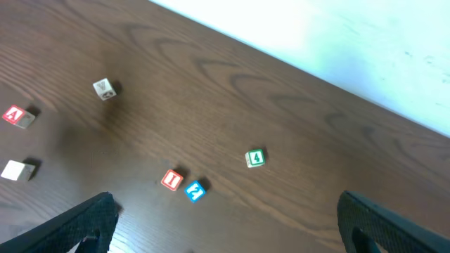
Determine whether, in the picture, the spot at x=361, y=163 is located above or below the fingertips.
above

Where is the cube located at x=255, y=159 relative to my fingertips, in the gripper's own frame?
right: 6.3 cm; down: 17.9 cm; forward: 31.5 cm

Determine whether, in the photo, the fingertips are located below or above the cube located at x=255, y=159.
below

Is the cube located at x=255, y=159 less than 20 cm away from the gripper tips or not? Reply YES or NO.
NO

